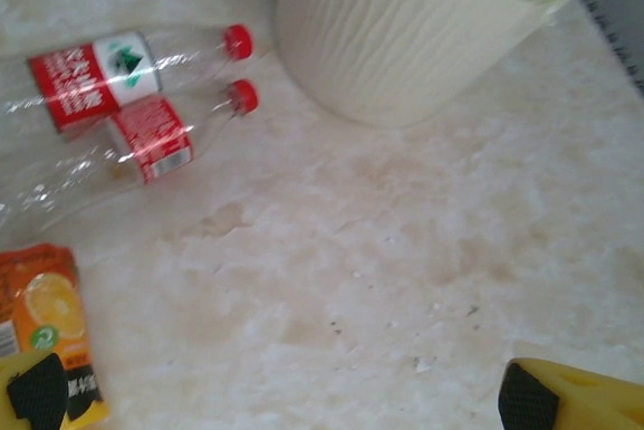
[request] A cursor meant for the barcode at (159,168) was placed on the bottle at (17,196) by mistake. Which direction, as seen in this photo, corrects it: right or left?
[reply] Right
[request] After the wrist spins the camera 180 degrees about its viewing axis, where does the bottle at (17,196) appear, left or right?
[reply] Right
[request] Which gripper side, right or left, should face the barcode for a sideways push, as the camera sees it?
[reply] Left
